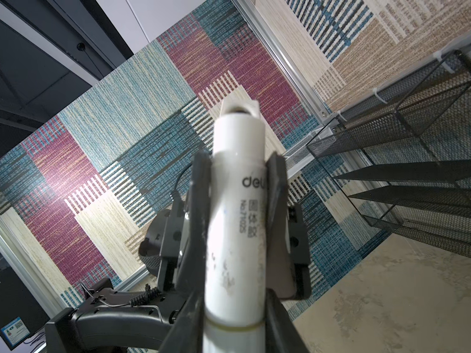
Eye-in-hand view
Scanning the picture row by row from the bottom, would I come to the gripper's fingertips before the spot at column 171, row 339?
no
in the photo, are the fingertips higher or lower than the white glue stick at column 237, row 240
lower
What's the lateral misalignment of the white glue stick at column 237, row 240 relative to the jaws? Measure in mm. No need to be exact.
3 mm right
